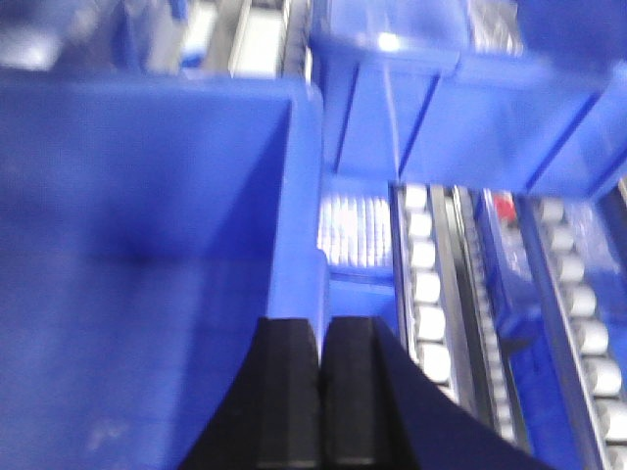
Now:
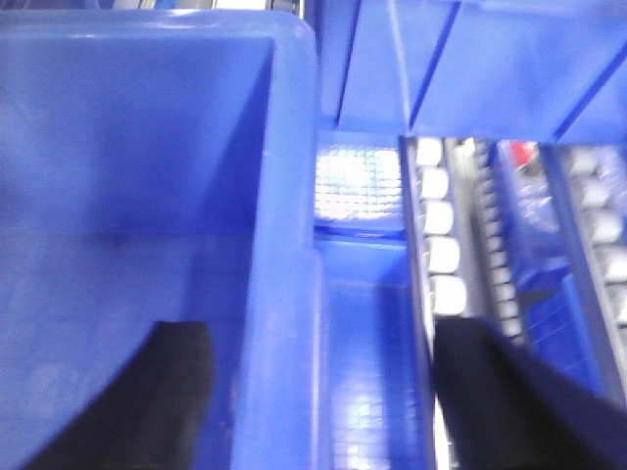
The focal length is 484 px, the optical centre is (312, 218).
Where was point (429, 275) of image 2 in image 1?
[414, 305]
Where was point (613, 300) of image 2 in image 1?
[577, 333]
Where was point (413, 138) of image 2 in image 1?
[402, 186]
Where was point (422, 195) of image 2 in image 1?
[409, 234]
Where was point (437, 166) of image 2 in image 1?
[423, 211]
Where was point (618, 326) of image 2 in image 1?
[582, 357]
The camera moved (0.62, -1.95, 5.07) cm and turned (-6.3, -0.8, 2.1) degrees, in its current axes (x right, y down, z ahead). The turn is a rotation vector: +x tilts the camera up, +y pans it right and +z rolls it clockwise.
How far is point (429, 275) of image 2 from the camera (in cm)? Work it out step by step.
In image 1: (414, 305)
Lens distortion: small
With the camera's turn undone = (414, 305) rotated by (6.3, 0.8, -2.1) degrees = (422, 247)
Disparity in y = 247 − 275 = -28 px
Pixels from centre = 247 − 218 = 29 px
Depth = (focal length × move down − pixels from centre × move ahead) ÷ disparity = (484 × (-1.95) − 29 × 5.07) ÷ (-28) = (-943.8 − 147.03) ÷ (-28) = -1090.83 ÷ (-28) = 39.0 cm
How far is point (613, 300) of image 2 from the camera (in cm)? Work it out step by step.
In image 1: (577, 333)
Lens distortion: small
With the camera's turn undone = (577, 333) rotated by (6.3, 0.8, -2.1) degrees = (584, 269)
Disparity in y = 269 − 300 = -31 px
Pixels from centre = 269 − 218 = 51 px
Depth = (focal length × move down − pixels from centre × move ahead) ÷ disparity = (484 × (-1.95) − 51 × 5.07) ÷ (-31) = (-943.8 − 258.57) ÷ (-31) = -1202.37 ÷ (-31) = 38.8 cm
